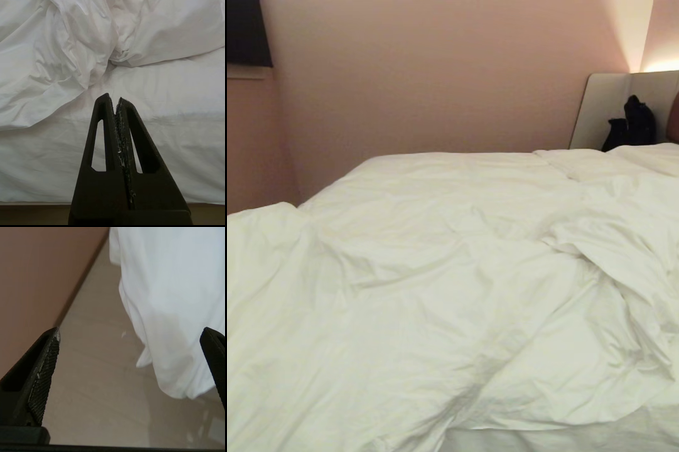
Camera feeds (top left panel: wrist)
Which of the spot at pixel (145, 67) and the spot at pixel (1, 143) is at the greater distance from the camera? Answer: the spot at pixel (145, 67)
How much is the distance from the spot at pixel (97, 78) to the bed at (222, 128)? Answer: about 9.2 inches
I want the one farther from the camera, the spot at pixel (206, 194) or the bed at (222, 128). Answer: the spot at pixel (206, 194)
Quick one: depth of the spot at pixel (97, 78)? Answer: about 15.4 inches
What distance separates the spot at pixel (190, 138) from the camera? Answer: about 15.7 inches
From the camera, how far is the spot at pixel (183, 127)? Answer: about 15.4 inches
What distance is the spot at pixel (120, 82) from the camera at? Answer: about 16.5 inches
